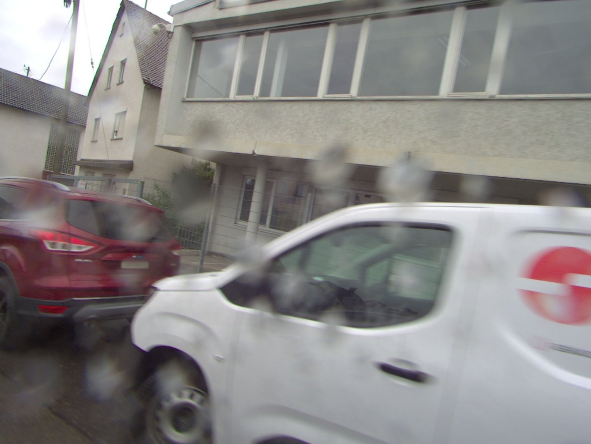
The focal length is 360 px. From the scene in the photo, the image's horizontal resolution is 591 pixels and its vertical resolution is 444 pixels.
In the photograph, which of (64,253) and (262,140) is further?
(262,140)

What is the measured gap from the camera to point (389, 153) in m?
7.42

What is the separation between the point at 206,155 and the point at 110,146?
10.8 m

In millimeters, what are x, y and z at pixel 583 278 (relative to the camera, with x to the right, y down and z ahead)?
(1045, 197, 1290)

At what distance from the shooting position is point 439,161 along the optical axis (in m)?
6.87

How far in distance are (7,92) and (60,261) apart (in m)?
32.3

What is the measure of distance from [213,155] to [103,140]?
13022 mm

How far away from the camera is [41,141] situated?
28.1 m

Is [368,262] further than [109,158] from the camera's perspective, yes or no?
No

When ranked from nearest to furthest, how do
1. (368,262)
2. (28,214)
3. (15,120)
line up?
(368,262) → (28,214) → (15,120)

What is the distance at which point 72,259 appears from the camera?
3513 mm

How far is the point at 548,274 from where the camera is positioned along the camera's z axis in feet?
4.33

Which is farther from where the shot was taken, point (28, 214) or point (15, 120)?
point (15, 120)

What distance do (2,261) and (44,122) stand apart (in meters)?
30.3

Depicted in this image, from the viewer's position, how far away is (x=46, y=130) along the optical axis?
92.8 ft

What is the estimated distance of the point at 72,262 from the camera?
3.52 m

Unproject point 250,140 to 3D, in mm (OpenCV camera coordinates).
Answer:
(-1189, -2112, 9876)

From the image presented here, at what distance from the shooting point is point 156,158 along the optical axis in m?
17.2

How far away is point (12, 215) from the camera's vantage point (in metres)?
3.81

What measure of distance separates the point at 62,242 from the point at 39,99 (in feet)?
107

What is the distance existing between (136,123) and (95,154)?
20.5 ft

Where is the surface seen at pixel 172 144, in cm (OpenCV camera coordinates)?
(-362, -221, 1094)

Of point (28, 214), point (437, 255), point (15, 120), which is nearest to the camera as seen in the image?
point (437, 255)
